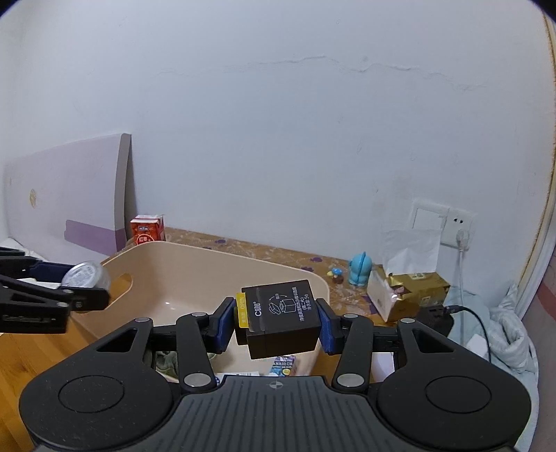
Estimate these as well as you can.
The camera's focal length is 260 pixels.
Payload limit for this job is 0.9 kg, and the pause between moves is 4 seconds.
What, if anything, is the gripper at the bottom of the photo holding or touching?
It is holding a small dark box with a yellow-orange edge.
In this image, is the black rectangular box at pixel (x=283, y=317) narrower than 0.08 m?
Yes
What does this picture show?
A black two-jawed gripper holds a small dark box near a white bin on a wooden table, with another robot gripper at the left and assorted items against a pale wall.
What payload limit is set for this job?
0.9 kg
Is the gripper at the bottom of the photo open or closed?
It is closed around an object, with its jaws kept apart by it.
